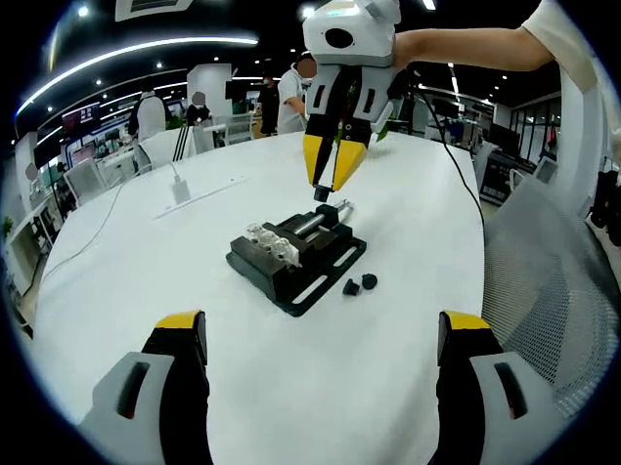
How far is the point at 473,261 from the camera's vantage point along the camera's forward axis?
25.8 centimetres

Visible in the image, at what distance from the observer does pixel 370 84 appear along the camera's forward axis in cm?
14.6

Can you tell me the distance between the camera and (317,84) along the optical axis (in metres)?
0.167

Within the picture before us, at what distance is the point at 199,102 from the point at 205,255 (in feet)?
13.387

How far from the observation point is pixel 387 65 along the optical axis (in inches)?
5.16

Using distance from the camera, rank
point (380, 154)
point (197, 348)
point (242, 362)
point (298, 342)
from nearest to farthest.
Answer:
point (197, 348) → point (242, 362) → point (298, 342) → point (380, 154)

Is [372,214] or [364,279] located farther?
[372,214]

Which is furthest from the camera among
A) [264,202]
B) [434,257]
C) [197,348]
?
[264,202]

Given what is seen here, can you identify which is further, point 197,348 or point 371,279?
point 371,279

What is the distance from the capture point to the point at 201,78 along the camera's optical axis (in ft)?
11.575

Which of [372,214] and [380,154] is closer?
[372,214]

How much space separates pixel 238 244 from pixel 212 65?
19.180 feet

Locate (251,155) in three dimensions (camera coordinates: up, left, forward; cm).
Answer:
(32.0, 24.8, 80.3)

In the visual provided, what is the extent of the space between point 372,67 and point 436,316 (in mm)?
266

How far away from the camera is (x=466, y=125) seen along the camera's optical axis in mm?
3137

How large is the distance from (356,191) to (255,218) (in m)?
0.241

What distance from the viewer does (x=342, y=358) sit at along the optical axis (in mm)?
161

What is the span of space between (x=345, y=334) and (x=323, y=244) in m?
0.113

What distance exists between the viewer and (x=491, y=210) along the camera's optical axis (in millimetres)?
1919

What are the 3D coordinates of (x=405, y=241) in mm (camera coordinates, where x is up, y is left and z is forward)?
(-15, -152, 308)

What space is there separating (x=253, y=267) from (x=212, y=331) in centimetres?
8.4

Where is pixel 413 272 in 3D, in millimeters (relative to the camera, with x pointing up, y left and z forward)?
(-54, -137, 250)

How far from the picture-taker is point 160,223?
36.0 centimetres
